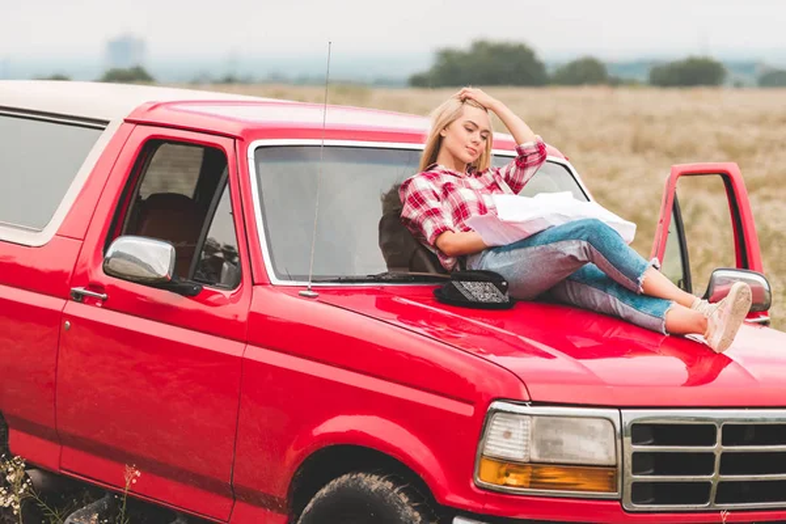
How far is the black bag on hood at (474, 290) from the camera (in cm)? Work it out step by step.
Opposite edges: (434, 295), (514, 299)
Physical span ~ 27.2 cm
Span in the image = sqrt((514 - 434)**2 + (299 - 295)**2) = 80 px
Focal length ~ 1980 px
Depth = focal length * physical span / span in the image = 1980 * 27.2 / 80 = 673.2 cm
